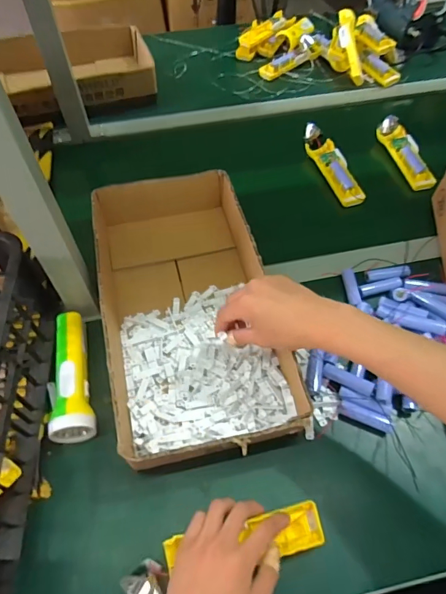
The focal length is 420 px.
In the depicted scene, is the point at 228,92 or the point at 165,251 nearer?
the point at 165,251

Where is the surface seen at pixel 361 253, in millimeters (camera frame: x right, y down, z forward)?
(227, -70, 684)

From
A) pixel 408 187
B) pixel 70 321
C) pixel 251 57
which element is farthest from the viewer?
pixel 251 57

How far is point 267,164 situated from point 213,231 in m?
0.45

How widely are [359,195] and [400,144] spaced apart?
0.579 ft

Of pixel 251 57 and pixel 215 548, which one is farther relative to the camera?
pixel 251 57

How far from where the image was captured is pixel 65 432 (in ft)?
1.63

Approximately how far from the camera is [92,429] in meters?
0.50

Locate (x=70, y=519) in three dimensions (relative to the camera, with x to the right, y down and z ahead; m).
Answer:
(-0.172, 0.252, 0.467)

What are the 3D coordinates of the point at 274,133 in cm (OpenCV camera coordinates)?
(12.5, -39.7, 101.7)

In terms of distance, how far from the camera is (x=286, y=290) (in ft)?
1.45

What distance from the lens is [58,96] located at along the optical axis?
79.3cm

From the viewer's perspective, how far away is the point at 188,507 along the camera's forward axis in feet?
1.56

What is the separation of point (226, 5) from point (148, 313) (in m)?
1.08

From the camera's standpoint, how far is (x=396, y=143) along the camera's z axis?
0.81 meters

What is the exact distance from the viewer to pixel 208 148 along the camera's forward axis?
1.08 meters

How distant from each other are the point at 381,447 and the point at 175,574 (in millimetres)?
281

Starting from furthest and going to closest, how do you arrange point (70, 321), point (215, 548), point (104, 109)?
point (104, 109), point (70, 321), point (215, 548)

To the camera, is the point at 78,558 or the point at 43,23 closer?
the point at 78,558

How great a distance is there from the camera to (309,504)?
17.72 inches

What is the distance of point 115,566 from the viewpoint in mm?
447

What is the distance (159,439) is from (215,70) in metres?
0.89

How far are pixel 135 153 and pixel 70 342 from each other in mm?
748
